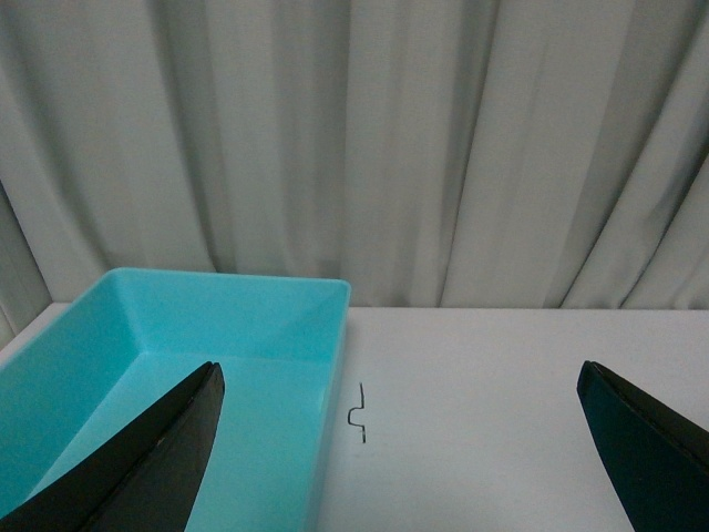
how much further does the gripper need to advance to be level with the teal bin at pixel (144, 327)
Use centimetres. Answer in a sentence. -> To be level with the teal bin at pixel (144, 327), the gripper must still advance 29.6 cm.
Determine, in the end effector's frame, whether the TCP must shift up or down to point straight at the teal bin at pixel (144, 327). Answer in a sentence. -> To aim directly at the teal bin at pixel (144, 327), the end effector must shift, in its own frame, down.
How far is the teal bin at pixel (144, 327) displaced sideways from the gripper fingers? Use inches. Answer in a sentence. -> Compared with the fingertips, the teal bin at pixel (144, 327) sits off to the side by 9.0 in left.
